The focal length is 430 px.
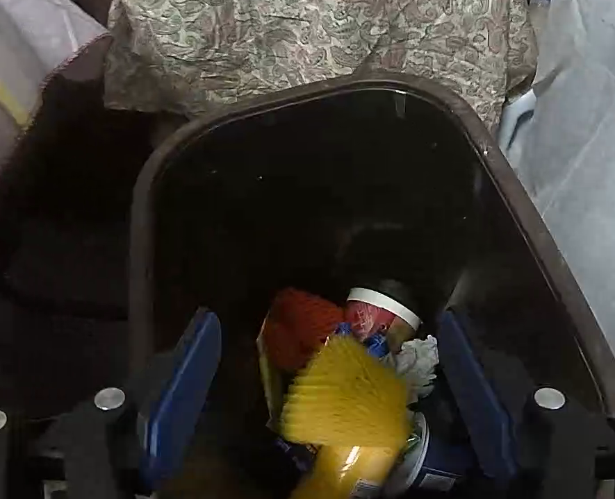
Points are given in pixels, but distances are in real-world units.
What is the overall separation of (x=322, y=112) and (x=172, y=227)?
0.13m

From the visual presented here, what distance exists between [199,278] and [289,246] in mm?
120

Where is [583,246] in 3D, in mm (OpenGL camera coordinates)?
(195, -2, -259)

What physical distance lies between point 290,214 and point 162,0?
14.10 inches

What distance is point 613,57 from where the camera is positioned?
0.622ft

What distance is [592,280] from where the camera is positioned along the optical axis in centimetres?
25.4

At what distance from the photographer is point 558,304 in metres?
0.17

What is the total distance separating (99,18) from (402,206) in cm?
52.8

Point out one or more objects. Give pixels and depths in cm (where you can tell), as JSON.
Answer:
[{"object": "dark bin", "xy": [546, 248], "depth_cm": 18.4}, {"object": "yellow foam net", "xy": [346, 393]}]

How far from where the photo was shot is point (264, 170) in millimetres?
312

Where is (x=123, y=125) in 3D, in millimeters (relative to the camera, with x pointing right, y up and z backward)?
(-315, 203, -655)

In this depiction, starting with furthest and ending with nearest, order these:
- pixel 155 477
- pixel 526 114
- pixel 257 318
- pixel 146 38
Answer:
pixel 526 114, pixel 146 38, pixel 257 318, pixel 155 477

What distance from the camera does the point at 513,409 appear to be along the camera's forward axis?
0.238ft

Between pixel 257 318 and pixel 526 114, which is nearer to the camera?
pixel 257 318

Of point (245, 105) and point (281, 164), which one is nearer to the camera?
point (245, 105)

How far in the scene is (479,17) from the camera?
1.515 feet

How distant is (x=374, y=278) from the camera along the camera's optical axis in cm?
44.9

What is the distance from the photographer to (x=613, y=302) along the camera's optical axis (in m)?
0.23
